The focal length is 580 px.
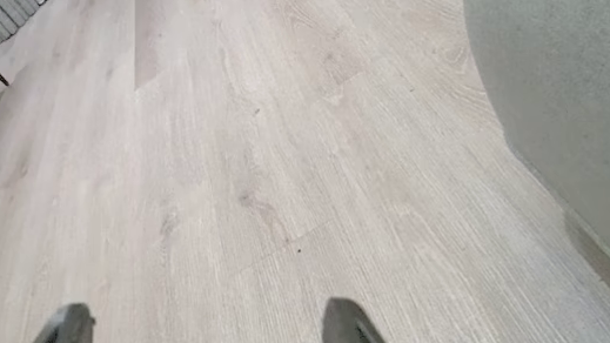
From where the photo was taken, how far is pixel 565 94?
0.370 meters

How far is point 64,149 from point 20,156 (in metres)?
0.287

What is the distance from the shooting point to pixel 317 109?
3.517 feet

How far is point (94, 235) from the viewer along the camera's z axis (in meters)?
1.192

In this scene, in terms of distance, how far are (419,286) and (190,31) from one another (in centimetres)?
126.7

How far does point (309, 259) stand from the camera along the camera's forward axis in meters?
0.818

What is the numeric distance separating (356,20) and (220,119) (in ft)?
1.094

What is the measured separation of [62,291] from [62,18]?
2.280m

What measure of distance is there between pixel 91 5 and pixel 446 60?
2.288 metres

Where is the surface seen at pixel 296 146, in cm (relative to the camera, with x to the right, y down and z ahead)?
(-1.6, -4.1, 102.7)

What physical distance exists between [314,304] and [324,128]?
35.7 centimetres

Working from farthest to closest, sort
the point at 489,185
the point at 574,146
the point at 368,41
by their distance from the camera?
the point at 368,41
the point at 489,185
the point at 574,146

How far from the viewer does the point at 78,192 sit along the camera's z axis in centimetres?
139.1

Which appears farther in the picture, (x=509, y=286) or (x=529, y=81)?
(x=509, y=286)

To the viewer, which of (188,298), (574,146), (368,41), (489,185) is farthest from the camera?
(368,41)

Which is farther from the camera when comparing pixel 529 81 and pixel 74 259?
pixel 74 259

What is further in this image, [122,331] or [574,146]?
[122,331]

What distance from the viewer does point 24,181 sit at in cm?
165.8

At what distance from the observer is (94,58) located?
212.3cm

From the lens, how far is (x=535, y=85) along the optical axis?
0.407m

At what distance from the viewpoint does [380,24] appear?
1168 millimetres

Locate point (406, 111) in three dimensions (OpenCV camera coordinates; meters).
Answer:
(0.149, -0.088, 0.942)

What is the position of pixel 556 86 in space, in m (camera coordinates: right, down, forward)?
(0.144, -0.048, 0.378)
